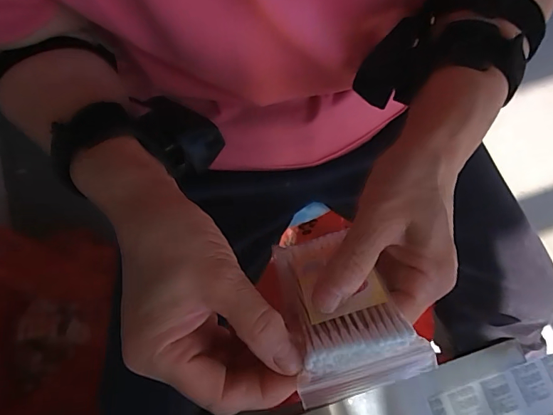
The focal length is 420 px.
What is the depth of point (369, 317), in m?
0.211
